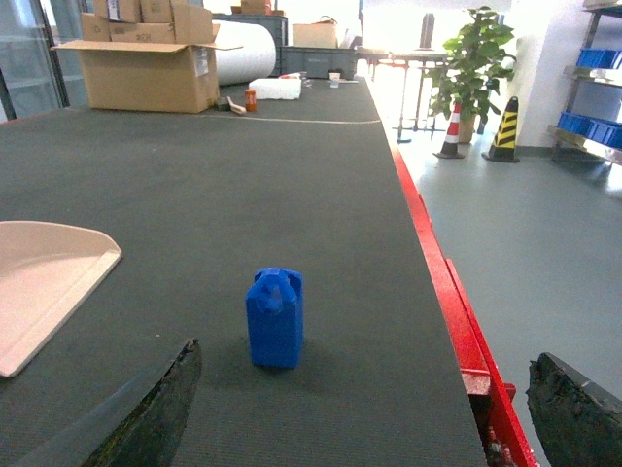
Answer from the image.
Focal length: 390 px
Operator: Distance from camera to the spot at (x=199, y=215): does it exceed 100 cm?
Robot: No
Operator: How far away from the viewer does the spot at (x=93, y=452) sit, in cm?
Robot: Approx. 6.8 cm
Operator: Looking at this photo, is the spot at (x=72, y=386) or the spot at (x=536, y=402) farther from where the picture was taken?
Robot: The spot at (x=72, y=386)
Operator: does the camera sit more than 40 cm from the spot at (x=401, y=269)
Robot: Yes
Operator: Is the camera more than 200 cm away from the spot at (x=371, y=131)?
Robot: No
